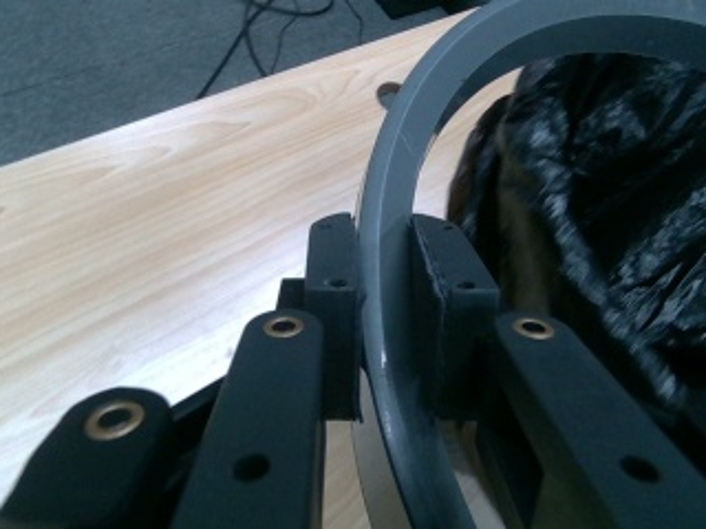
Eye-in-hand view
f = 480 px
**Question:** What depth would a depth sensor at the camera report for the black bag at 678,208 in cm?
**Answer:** 27.7 cm, roughly.

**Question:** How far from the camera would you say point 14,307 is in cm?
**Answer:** Maybe 35.8 cm.

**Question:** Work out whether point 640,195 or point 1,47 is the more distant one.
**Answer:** Looks like point 1,47.

